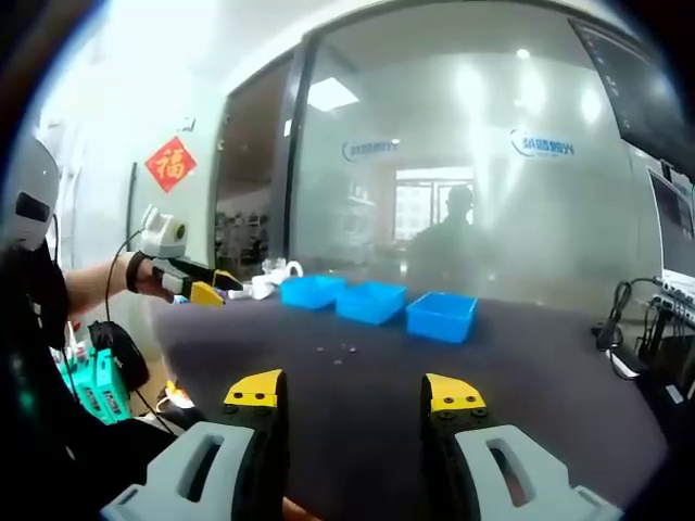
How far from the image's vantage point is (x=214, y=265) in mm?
1550

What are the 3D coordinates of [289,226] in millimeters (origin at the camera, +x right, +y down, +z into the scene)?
(-325, -196, 1028)

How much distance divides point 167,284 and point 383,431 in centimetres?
31.0

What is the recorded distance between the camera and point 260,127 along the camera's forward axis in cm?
117.3

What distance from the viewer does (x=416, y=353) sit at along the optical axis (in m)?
0.338

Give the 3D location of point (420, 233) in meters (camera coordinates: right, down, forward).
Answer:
(0.206, -0.116, 0.750)

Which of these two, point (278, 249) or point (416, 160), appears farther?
point (278, 249)

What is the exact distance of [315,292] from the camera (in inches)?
20.88

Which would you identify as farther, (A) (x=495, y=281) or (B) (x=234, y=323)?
(A) (x=495, y=281)

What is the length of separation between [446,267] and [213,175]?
1.753 m

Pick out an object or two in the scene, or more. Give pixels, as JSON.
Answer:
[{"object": "bins", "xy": [375, 301]}]

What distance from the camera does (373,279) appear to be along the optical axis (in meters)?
0.866

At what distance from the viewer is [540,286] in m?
0.562

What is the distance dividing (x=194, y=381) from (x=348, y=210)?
78.4 cm

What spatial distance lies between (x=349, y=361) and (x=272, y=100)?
1.537 meters

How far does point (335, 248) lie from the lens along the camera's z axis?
0.934 m

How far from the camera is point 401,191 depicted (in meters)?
0.764

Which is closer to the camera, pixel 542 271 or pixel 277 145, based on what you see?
pixel 542 271
